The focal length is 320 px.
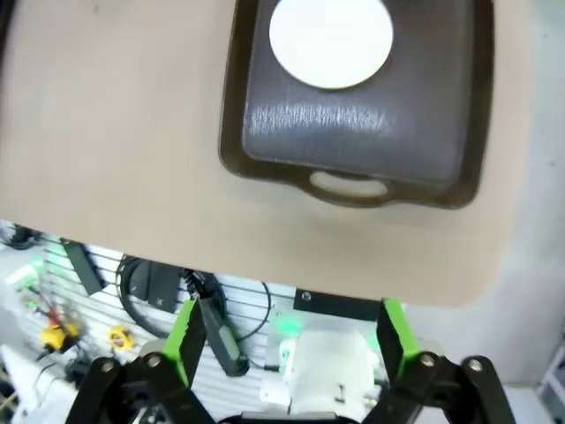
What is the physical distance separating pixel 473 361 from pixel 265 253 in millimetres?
311

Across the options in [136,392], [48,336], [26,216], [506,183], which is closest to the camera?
[136,392]

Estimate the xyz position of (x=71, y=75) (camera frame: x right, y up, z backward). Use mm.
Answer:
(-318, 211, -363)

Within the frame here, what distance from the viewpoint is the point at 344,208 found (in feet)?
1.18

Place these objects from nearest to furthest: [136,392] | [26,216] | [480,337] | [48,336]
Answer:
1. [136,392]
2. [26,216]
3. [48,336]
4. [480,337]

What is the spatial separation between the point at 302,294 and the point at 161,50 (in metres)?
0.43

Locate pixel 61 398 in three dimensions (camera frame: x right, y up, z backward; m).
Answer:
(-0.674, -0.538, -0.678)

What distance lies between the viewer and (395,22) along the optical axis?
0.29 metres

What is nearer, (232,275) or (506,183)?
(506,183)

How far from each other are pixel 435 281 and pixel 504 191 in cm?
14.1

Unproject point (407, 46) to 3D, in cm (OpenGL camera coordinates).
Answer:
(13.1, 18.7, -29.7)

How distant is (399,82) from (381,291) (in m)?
0.25

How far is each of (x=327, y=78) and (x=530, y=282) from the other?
150.3 centimetres

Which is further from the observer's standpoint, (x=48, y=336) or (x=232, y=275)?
(x=48, y=336)

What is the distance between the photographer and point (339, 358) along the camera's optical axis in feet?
1.59

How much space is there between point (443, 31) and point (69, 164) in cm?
53.0

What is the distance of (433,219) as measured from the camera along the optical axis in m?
0.35

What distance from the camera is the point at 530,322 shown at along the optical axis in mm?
1251

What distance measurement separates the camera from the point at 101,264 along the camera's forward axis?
0.61 metres

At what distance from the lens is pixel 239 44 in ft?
1.01

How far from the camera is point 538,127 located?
40.59 inches

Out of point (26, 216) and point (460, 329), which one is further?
point (460, 329)

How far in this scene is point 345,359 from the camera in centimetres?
48.3
